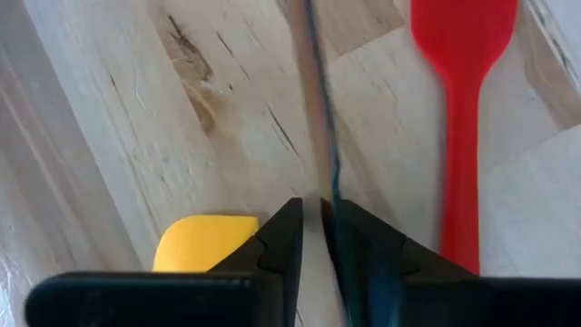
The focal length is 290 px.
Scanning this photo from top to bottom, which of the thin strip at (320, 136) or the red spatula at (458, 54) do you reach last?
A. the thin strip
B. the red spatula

A

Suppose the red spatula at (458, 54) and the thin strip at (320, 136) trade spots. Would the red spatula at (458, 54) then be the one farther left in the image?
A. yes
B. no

A

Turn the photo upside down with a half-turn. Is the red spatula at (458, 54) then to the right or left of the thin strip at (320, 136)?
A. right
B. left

B

